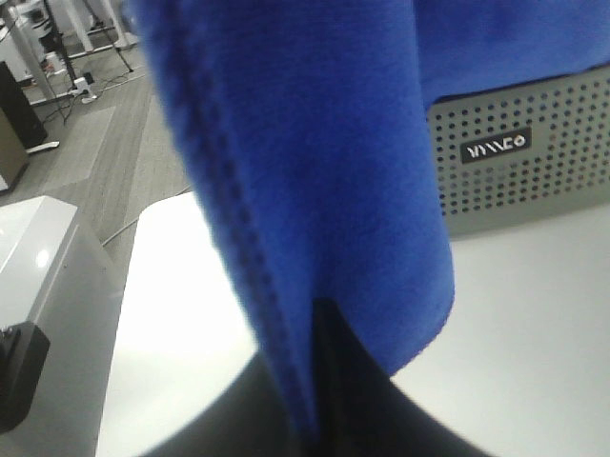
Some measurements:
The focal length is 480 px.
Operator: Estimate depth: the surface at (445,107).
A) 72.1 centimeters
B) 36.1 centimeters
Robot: B
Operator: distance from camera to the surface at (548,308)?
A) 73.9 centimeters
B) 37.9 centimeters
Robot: B
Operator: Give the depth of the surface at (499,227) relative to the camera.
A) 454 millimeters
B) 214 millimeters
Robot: A
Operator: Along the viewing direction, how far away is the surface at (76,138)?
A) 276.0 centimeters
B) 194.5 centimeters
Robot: A
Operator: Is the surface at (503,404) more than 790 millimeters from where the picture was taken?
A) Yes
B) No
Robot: B
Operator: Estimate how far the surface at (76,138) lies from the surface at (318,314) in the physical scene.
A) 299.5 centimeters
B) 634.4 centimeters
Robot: A
